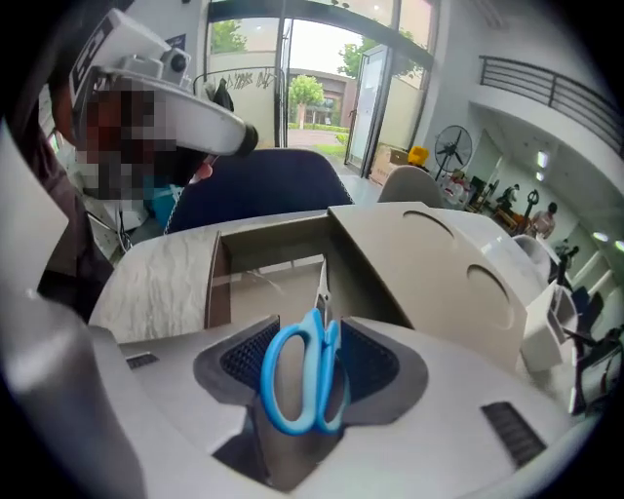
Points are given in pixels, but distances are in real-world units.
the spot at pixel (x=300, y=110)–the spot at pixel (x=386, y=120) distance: 1.44m
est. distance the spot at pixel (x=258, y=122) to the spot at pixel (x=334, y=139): 1.51m
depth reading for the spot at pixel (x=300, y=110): 1.80m
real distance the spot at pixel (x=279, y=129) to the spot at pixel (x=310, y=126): 0.72m
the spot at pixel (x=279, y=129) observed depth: 1.67m
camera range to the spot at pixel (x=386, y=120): 1.88m
